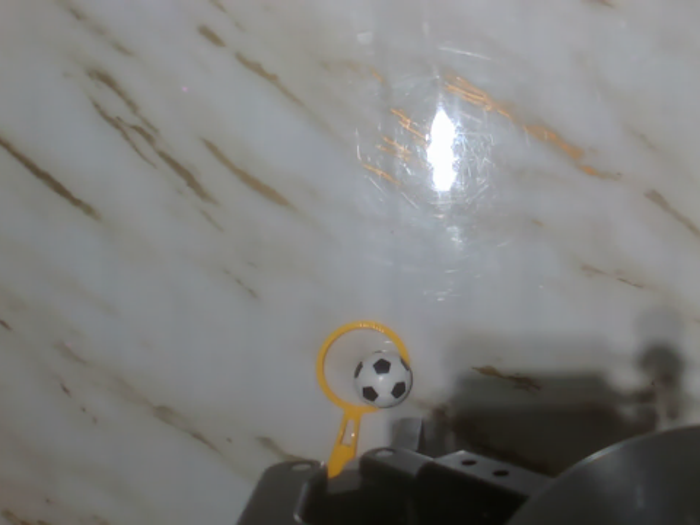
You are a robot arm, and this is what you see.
The true width of the ball is 35 mm.
The camera depth at the ball is 398 mm.
